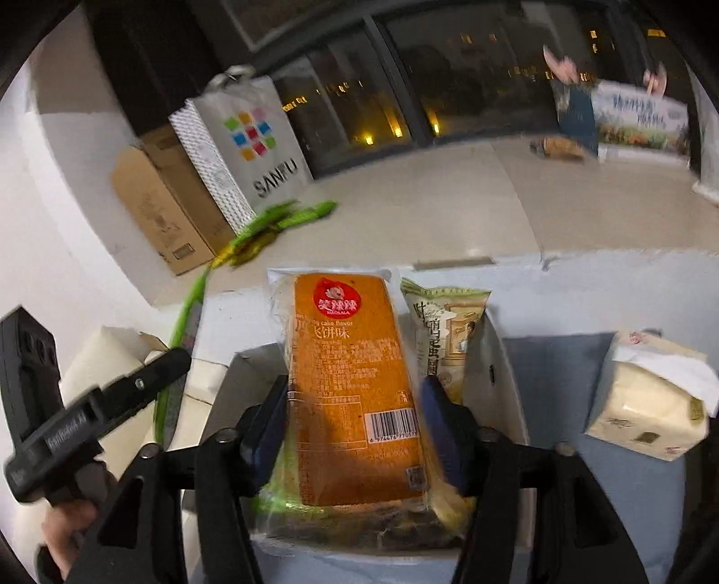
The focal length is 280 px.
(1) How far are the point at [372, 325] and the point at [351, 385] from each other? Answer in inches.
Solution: 1.3 in
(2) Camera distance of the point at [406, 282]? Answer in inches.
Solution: 9.0 in
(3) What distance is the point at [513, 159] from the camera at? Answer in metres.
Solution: 0.404 m
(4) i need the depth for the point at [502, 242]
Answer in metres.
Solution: 0.255 m
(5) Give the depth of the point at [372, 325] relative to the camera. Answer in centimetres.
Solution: 13.3 cm
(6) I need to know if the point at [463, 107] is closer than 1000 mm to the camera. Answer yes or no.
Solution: yes
